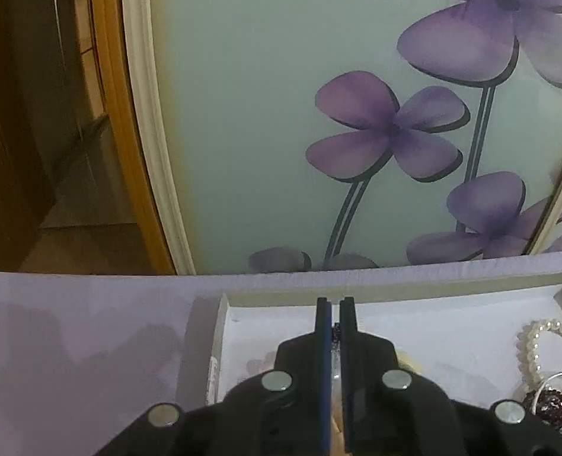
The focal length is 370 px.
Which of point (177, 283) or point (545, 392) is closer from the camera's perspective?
point (545, 392)

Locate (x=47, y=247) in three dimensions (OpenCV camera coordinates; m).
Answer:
(-1.103, 0.096, 1.449)

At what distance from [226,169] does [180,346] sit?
0.409 meters

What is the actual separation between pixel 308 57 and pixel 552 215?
647mm

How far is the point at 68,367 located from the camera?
217mm

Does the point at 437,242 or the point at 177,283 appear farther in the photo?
the point at 437,242

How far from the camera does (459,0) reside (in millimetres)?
407

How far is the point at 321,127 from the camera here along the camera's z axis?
554mm

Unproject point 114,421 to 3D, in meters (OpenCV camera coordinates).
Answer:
(-0.110, 0.121, 0.190)

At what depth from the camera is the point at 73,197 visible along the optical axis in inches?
68.37

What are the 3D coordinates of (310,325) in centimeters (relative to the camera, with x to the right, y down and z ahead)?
(1.9, 6.6, 24.0)

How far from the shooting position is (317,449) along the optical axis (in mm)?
67

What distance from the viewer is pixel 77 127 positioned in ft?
6.547

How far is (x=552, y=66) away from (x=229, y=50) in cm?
54.3

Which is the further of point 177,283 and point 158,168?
point 158,168

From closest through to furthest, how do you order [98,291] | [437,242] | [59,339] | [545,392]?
[545,392], [59,339], [98,291], [437,242]

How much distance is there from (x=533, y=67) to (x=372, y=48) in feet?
0.964

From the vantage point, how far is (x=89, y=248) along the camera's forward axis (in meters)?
1.470

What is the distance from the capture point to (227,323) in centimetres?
23.6

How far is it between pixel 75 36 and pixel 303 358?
2499mm

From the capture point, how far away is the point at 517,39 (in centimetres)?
43.5

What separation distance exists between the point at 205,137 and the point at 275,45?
0.183m

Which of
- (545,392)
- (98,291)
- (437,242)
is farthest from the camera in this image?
(437,242)
